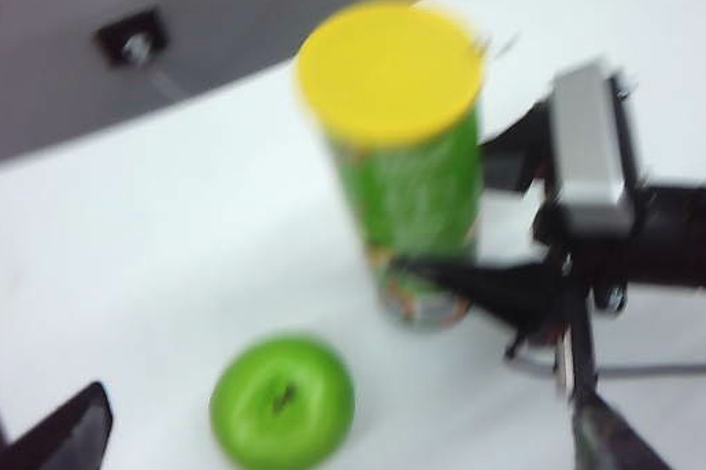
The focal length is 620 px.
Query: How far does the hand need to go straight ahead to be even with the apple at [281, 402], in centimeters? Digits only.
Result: 16.2
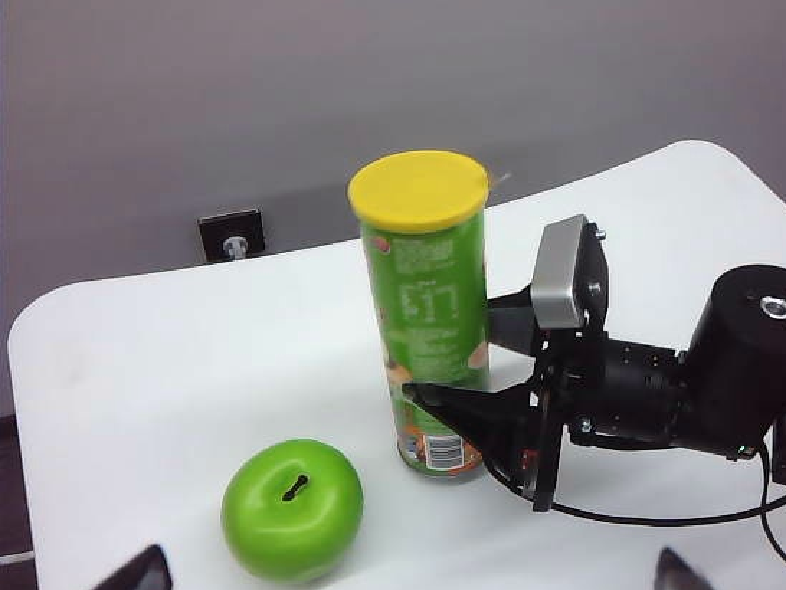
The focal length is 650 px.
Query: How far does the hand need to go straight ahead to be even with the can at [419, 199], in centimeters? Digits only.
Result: 22.3
